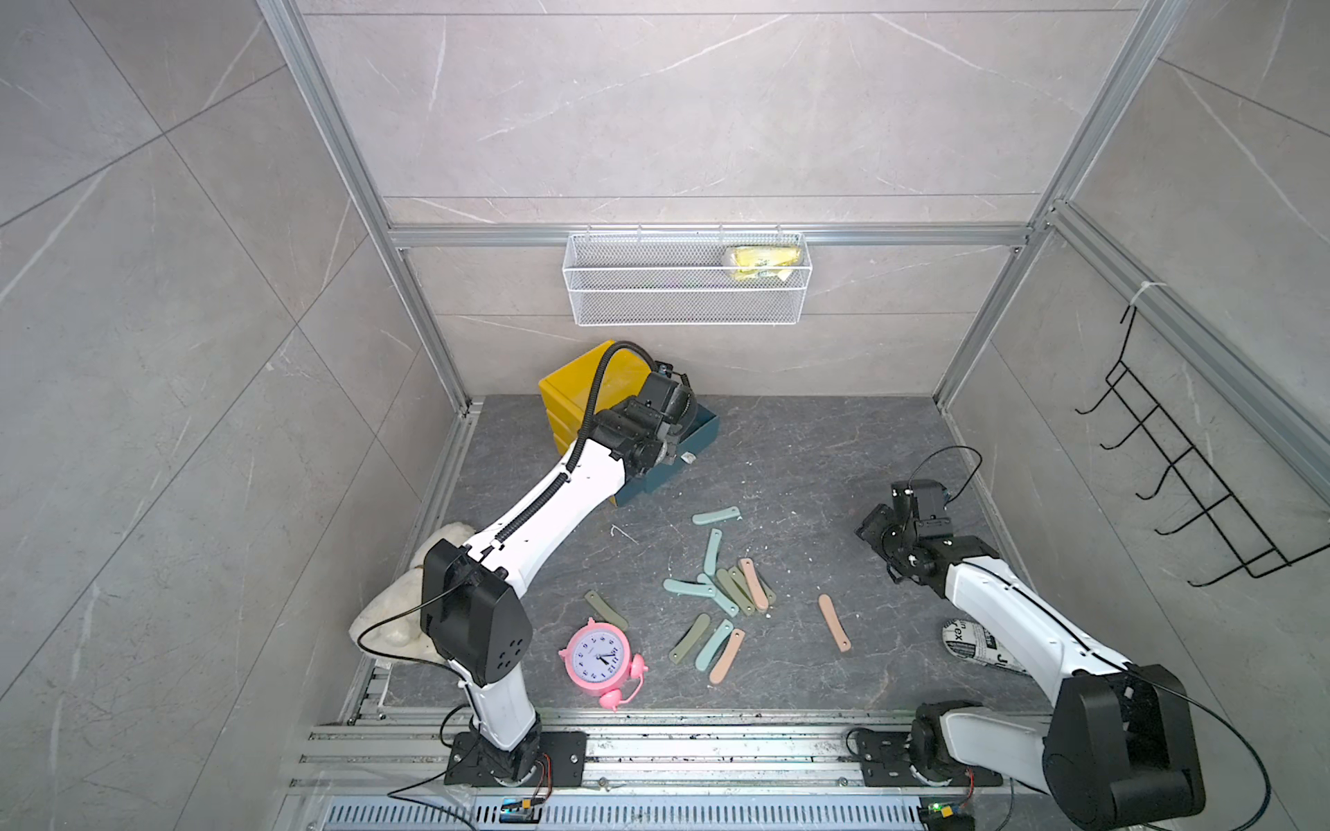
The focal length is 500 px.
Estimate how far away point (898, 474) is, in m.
1.10
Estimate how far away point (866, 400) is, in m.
1.24
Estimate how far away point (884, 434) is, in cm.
116.8
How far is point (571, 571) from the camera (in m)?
0.95
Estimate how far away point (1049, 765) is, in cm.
45.0
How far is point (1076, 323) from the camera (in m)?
0.87
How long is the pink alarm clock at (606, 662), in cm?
14.3
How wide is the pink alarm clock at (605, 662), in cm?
9.8
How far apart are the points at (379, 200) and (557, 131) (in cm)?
35.1
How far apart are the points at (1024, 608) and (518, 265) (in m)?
0.97
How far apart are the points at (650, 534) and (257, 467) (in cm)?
62.1
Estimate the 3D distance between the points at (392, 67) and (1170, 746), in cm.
120.2
